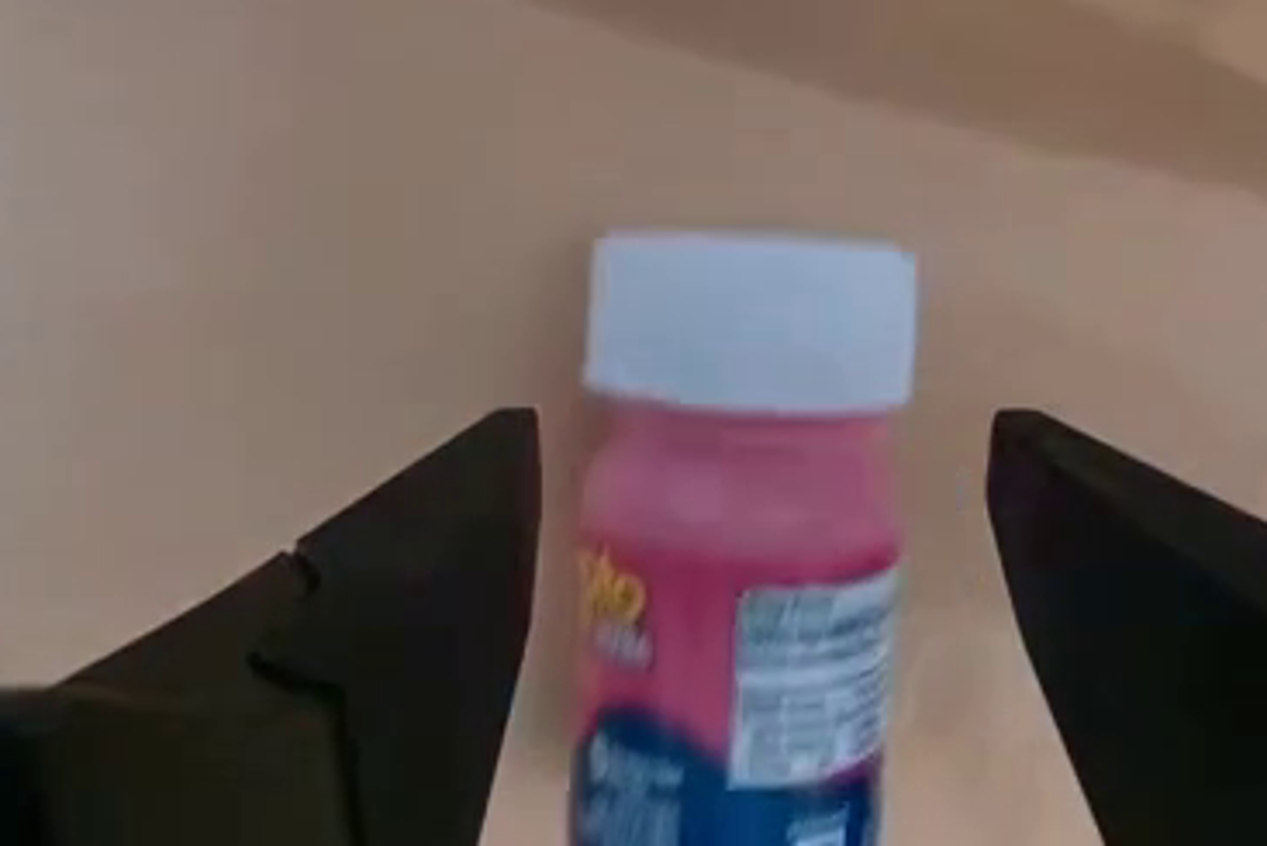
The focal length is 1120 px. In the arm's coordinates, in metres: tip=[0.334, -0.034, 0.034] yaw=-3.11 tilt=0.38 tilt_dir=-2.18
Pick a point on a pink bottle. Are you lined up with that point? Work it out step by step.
Pink bottle: at (754, 326)
Where the gripper would land: (773, 445)
Error right in the image ≈ -0.001 m
Error up in the image ≈ 0.011 m
Image right, in the arm's axes = (cos(yaw), sin(yaw)) = (cos(-3.11), sin(-3.11)) = (-1.000, -0.032)
Image up, in the arm's axes = (-sin(yaw), cos(yaw)) = (0.032, -1.000)
Move = error right · image right + error up · image up = -0.001 · (-1.000, -0.032) + 0.011 · (0.032, -1.000) = (0.001, -0.011) m
New position = tip + move = (0.334, -0.034) + (0.001, -0.011) = (0.335, -0.045) m
Length of the move = √(0.001² + (-0.011)²) = 0.011 m
Lined up (within 0.02 m)? 0.011 < 0.02, so yes
